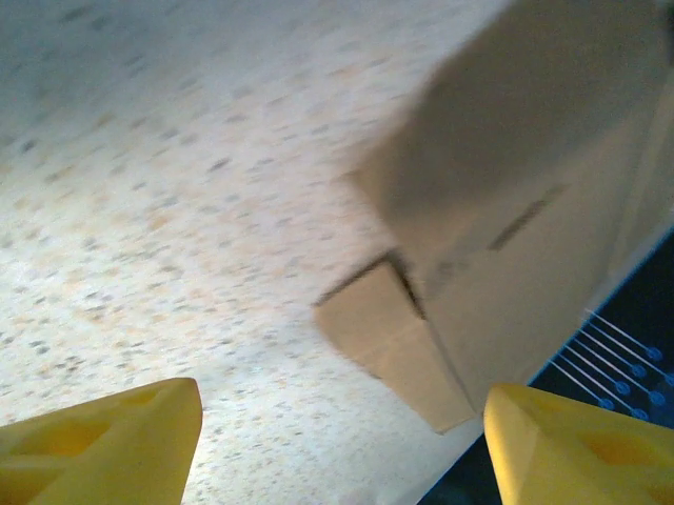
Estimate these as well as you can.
Tell me: the surface at (x=255, y=359) or the surface at (x=99, y=441), which is nearer the camera?
1) the surface at (x=255, y=359)
2) the surface at (x=99, y=441)
2
Estimate depth: the surface at (x=462, y=123).
1) 17.9 centimeters
2) 32.4 centimeters
3) 59.0 centimeters
4) 9.8 centimeters
1
Please compute the straight-line distance between the surface at (x=172, y=95) and the surface at (x=462, y=123).
1) 12.4 centimeters
2) 26.0 centimeters
3) 5.9 centimeters
4) 54.6 centimeters
1
Farther one, the surface at (x=36, y=84) or the surface at (x=321, y=448)?
1) the surface at (x=321, y=448)
2) the surface at (x=36, y=84)
1
Let me know the depth of the surface at (x=172, y=95).
1) 10.4 centimeters
2) 22.3 centimeters
1
Judge whether the surface at (x=180, y=129) lies more than 7 centimeters away from the camera.
1) No
2) Yes
2
Can you estimate how far the surface at (x=255, y=359) is from the surface at (x=36, y=84)?
1) 13.2 centimeters
2) 60.2 centimeters
3) 128.4 centimeters
4) 28.2 centimeters
1
